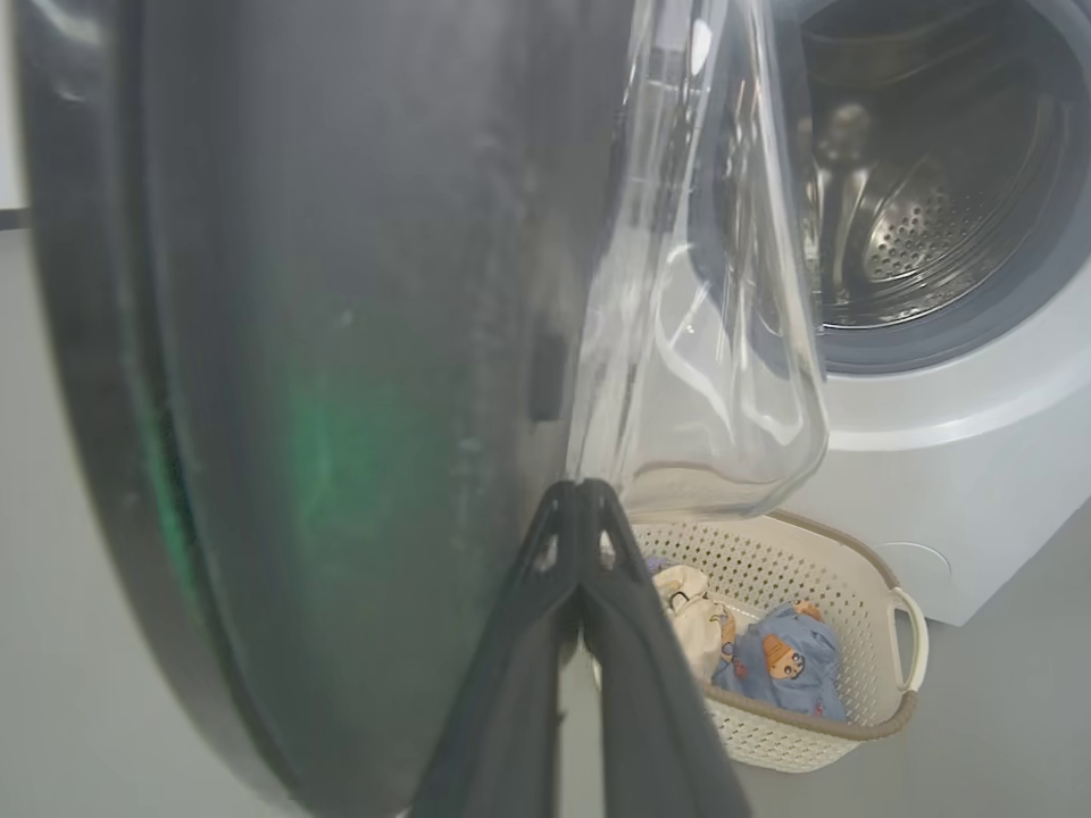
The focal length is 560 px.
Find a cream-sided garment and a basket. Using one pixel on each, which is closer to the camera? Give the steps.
Cream-sided garment: at (702, 623), depth ≈ 53.4 cm
Basket: at (773, 560), depth ≈ 62.7 cm
Depths: 53.4 < 62.7
Answer: cream-sided garment
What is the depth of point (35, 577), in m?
0.572
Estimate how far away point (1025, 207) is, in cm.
43.0
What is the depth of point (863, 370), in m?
0.530
